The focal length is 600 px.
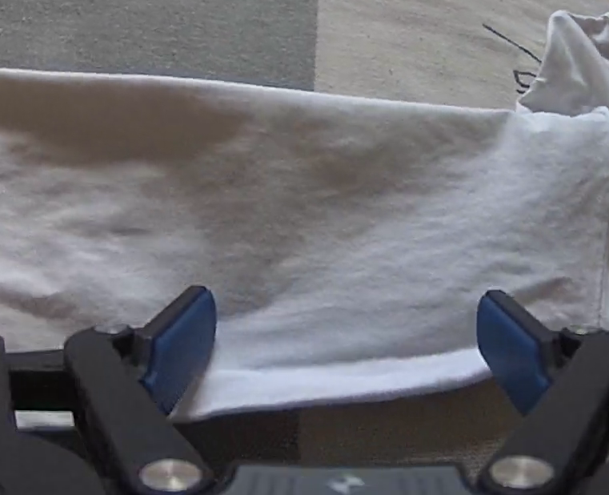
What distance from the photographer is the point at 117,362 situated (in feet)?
0.30

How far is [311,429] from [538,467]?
9.8 centimetres

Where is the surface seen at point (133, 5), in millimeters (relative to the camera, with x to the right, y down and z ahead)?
(-72, -96, 222)

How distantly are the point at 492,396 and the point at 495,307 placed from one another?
5.2cm

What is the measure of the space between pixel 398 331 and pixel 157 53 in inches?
5.23

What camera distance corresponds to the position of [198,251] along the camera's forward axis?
0.17m

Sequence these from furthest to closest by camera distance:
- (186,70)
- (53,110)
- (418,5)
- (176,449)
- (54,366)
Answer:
(418,5) > (186,70) > (53,110) > (54,366) > (176,449)

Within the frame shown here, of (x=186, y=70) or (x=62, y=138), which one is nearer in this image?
(x=62, y=138)

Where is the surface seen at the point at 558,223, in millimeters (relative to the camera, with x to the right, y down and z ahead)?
(90, -7, 198)

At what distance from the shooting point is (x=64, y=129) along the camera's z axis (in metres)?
0.18

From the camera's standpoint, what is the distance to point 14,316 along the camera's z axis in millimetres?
151

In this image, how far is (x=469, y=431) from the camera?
165 millimetres

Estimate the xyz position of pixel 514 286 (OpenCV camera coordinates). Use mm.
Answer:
(68, 14, 186)

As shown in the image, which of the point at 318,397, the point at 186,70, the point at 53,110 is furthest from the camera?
the point at 186,70

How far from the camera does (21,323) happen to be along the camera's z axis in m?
0.15

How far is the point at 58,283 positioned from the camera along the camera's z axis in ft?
0.52

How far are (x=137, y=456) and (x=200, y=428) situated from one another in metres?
0.08

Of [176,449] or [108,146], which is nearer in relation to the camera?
[176,449]

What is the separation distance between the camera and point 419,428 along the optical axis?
163 mm

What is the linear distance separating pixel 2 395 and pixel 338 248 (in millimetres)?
122

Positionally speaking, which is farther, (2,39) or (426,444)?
(2,39)

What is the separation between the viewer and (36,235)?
0.17m
